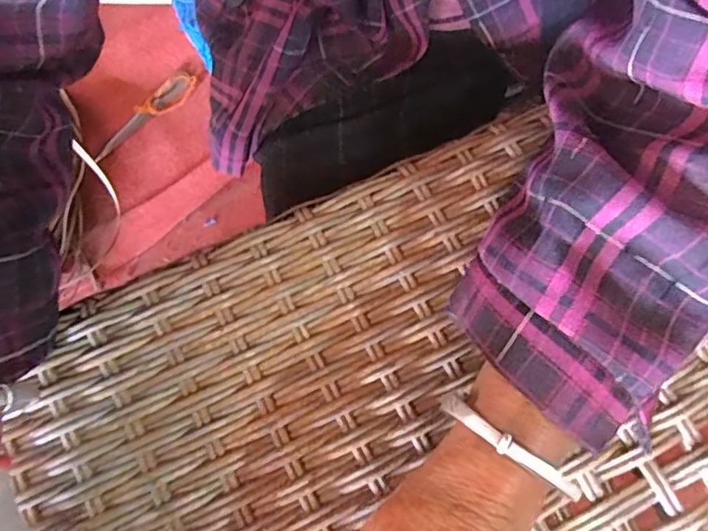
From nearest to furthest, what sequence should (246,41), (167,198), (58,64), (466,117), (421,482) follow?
(421,482)
(58,64)
(246,41)
(466,117)
(167,198)

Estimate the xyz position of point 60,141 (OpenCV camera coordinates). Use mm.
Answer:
(-146, -62, 270)

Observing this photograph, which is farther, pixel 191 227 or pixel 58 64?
pixel 191 227

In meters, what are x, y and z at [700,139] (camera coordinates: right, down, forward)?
(0.133, -0.049, 0.222)

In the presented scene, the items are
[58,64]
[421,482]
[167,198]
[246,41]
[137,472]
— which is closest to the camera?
[421,482]

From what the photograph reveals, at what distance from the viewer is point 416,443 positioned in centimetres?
28.2

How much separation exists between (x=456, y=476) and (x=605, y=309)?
83 millimetres

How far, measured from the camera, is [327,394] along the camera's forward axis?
0.928ft

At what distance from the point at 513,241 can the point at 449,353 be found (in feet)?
0.242

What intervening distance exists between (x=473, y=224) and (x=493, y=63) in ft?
0.493

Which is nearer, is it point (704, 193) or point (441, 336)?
point (704, 193)

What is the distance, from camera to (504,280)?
239 millimetres

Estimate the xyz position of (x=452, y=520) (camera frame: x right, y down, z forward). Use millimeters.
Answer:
(34, 87, 205)

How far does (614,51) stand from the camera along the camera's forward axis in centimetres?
24.1

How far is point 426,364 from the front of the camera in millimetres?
290

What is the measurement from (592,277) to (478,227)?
9.1cm

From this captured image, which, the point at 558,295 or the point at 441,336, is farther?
the point at 441,336

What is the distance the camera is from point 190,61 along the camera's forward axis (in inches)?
30.31

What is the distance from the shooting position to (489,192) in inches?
12.19

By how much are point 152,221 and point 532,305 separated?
1.998 ft

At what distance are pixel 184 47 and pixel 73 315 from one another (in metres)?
0.589

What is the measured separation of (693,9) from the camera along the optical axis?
0.669ft

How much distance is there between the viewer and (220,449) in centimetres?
27.4
